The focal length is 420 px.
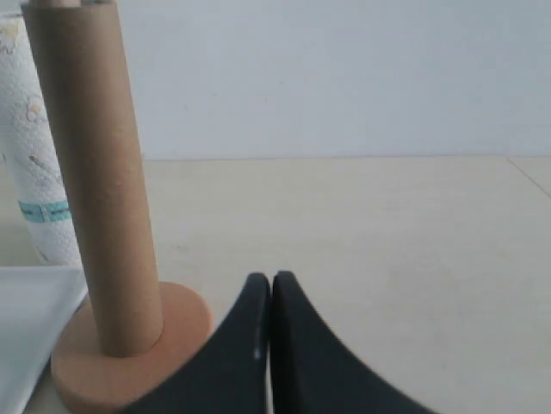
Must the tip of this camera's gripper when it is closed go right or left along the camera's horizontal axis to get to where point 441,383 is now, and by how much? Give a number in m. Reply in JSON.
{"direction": "right", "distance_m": 0.127}

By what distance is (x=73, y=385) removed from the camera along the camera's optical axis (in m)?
0.31

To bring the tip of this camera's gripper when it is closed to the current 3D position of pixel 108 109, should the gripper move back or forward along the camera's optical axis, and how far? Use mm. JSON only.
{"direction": "forward", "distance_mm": 128}

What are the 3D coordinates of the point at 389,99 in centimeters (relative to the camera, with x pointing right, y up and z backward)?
(17.2, 13.3, -63.5)

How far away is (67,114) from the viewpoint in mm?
244

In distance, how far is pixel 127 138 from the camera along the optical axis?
0.26 meters

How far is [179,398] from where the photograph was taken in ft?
0.20

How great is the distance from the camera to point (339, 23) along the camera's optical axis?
58.5 cm

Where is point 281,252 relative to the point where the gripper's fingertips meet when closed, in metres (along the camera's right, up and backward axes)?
(0.009, -0.039, -0.353)

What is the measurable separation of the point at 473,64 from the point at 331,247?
35.0 centimetres

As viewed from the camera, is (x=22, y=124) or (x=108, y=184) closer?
(x=108, y=184)

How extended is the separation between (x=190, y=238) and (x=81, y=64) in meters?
0.30

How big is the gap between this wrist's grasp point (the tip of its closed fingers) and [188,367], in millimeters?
50

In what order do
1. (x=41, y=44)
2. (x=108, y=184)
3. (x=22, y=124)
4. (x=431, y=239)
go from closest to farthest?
(x=41, y=44)
(x=108, y=184)
(x=22, y=124)
(x=431, y=239)

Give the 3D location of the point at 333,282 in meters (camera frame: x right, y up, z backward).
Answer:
(0.060, -0.094, -0.427)

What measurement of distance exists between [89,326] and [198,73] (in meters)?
0.39

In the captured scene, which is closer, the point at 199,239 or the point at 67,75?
the point at 67,75

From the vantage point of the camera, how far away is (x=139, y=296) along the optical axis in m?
0.32

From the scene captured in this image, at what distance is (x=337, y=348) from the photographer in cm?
7.9

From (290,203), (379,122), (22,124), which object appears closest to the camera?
(22,124)

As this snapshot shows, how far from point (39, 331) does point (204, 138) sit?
37.6 centimetres

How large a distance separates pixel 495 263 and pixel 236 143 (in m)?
0.40

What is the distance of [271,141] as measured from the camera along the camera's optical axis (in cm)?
67.6

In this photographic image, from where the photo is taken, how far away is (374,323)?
1.237 feet

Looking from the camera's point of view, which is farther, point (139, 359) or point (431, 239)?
point (431, 239)

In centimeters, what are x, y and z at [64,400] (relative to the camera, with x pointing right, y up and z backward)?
(-15.4, -15.5, -31.4)

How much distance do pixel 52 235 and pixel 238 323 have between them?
0.41 meters
